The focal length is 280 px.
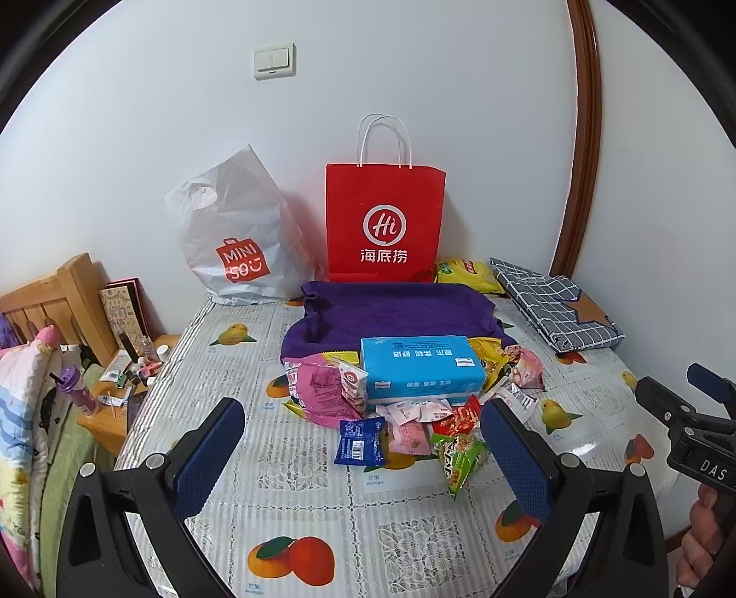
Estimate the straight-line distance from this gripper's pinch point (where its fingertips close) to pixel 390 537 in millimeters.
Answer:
190

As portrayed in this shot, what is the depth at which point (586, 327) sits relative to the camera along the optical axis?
47.2cm

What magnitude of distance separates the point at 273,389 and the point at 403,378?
18.2 cm

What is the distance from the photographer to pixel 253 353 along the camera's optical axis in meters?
0.437

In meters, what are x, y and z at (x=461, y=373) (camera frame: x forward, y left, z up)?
(0.329, -0.122, -0.066)

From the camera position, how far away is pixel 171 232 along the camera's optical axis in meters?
0.577

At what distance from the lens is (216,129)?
453 millimetres

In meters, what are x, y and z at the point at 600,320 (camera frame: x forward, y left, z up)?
(0.495, -0.568, -0.002)

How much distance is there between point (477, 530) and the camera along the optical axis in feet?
0.680

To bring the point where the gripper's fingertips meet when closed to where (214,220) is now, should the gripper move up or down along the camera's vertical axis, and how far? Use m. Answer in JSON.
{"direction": "up", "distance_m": 0.205}

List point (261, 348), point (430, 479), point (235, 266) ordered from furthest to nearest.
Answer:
point (235, 266) > point (261, 348) > point (430, 479)

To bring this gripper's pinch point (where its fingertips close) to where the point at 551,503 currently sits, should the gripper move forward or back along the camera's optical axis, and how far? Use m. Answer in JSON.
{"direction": "back", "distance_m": 0.079}

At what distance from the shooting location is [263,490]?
24.4cm

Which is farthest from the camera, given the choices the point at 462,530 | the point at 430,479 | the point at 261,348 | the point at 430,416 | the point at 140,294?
the point at 140,294

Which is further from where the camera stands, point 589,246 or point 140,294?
point 140,294

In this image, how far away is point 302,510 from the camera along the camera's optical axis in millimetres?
230

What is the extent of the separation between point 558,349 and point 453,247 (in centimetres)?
37.1

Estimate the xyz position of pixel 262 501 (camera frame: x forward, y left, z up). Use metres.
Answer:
(0.233, 0.102, -0.187)

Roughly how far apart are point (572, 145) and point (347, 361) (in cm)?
82.3

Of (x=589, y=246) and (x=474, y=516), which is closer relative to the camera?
(x=474, y=516)

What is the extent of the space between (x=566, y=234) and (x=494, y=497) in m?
0.754

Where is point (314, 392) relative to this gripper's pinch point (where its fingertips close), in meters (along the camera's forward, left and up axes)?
(0.178, 0.054, -0.048)

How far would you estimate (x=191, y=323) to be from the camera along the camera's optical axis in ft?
1.645

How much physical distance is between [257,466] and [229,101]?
66.9 cm

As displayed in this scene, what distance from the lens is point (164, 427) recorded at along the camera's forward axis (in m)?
0.292

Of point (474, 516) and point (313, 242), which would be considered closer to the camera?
point (474, 516)

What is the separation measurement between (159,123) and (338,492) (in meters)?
0.796
